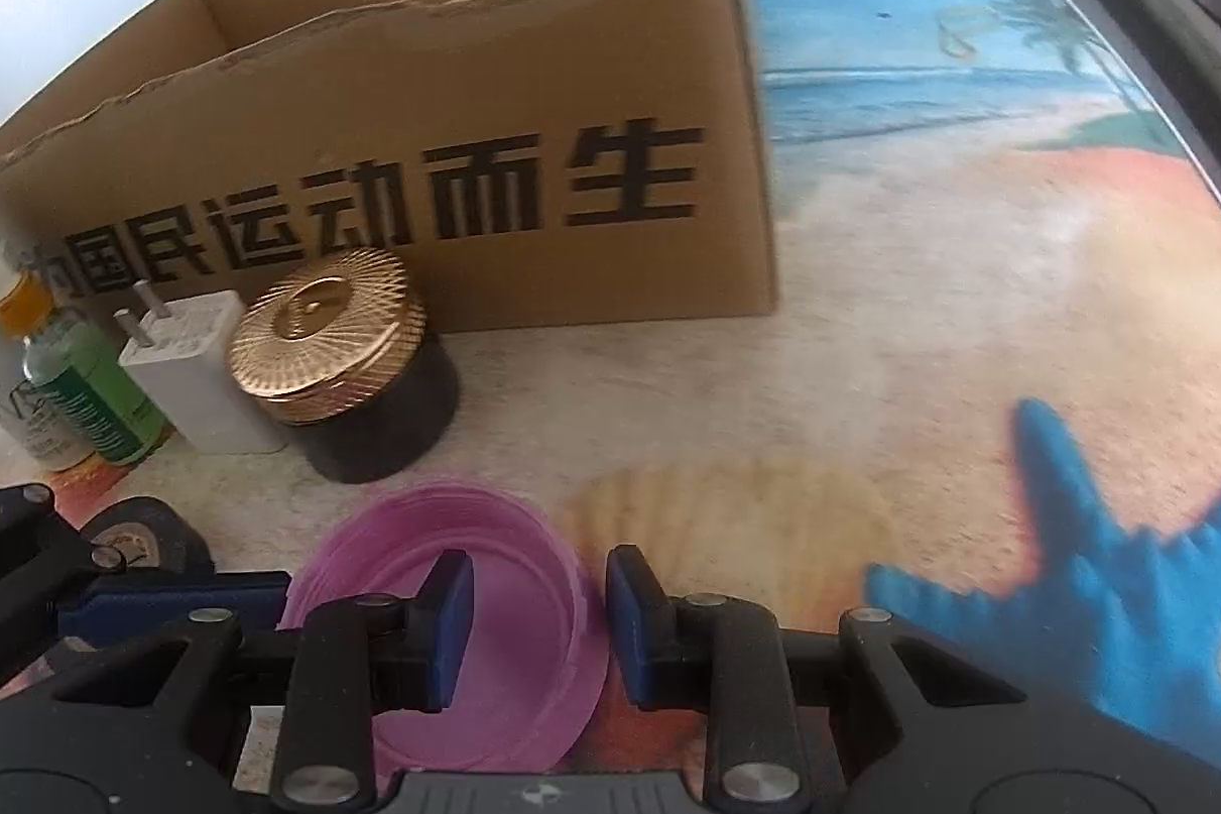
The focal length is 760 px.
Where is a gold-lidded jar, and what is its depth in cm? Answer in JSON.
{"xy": [343, 357], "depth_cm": 18.0}
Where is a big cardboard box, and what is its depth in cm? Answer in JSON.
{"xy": [494, 75], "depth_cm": 16.0}
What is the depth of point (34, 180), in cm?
21.2
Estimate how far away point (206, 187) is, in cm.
20.4
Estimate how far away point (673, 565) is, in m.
0.166
